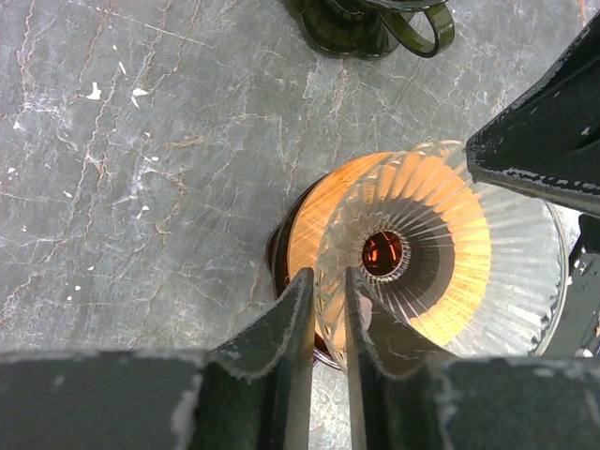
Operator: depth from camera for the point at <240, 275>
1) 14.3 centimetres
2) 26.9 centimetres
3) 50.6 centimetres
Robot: 2) 26.9 centimetres
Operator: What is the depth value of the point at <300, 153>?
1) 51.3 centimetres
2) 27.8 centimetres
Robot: 2) 27.8 centimetres
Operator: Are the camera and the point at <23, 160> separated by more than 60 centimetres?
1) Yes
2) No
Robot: 2) No
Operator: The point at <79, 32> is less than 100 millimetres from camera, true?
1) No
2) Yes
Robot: 1) No
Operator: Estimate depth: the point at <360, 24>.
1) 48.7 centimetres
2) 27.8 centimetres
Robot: 2) 27.8 centimetres
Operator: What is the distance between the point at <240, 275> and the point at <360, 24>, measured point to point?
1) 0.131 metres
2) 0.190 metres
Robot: 2) 0.190 metres
